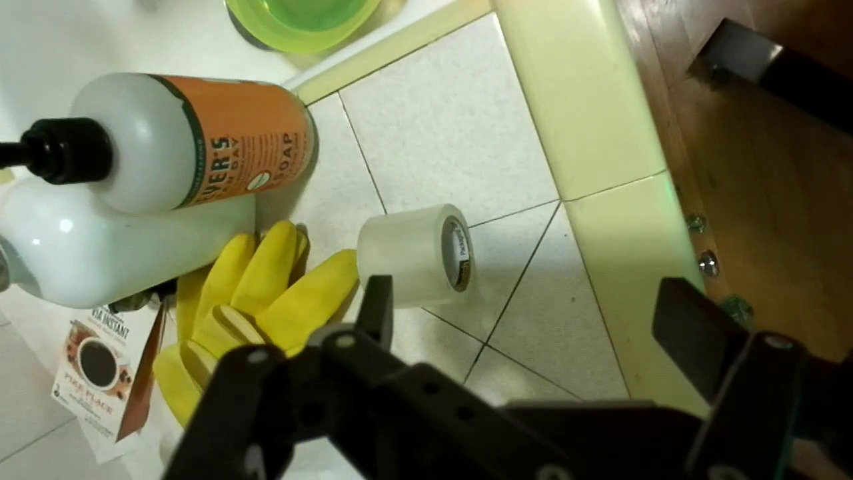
Can you tell whether the tape is broader than 0.04 metres? -> yes
Which has the larger distance to the camera, the soap bottle @ (173, 142) or the tape? Reply in plain English. -> I'd go with the tape.
How much distance separates the camera from the white bottle @ (87, 254)? [metres] Round it. Reply in plain English. -> 0.24 metres.
